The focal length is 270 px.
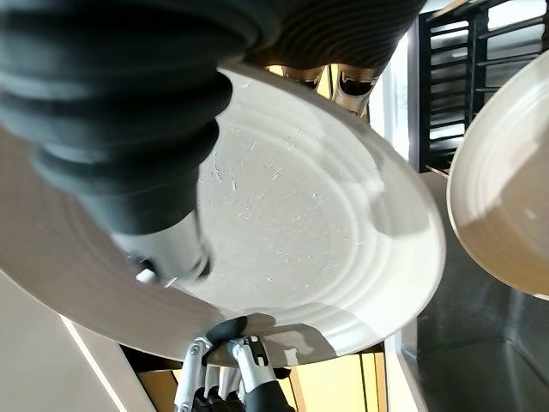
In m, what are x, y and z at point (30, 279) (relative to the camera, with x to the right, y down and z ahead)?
(-0.147, 0.038, 0.173)

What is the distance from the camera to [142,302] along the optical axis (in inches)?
8.28

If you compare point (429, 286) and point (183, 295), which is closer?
point (429, 286)

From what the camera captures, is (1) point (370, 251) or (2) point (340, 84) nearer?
(2) point (340, 84)

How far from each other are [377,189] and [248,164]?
0.065 metres

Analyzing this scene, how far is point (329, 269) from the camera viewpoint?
185 millimetres

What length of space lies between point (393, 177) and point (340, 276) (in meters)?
0.090

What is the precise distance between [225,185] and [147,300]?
0.121 metres

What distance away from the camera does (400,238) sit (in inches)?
5.54

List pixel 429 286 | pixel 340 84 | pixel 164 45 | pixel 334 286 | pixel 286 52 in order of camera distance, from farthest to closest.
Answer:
pixel 334 286, pixel 429 286, pixel 340 84, pixel 286 52, pixel 164 45

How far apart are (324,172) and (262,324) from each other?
0.144 metres

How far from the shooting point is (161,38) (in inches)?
1.79

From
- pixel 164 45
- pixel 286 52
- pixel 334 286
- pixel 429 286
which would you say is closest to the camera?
pixel 164 45

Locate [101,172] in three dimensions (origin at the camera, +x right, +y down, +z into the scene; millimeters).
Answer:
(-35, -10, 59)

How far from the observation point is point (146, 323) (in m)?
0.214

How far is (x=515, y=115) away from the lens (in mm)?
233

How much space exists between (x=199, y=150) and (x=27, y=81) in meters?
0.033

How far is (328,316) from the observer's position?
0.668 ft

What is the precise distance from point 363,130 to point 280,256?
111 millimetres

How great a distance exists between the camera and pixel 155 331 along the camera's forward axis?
8.54 inches

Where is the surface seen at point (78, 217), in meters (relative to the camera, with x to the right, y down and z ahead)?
(-0.115, -0.001, 0.170)

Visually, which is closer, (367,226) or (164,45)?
(164,45)

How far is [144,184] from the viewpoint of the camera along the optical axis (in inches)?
2.53
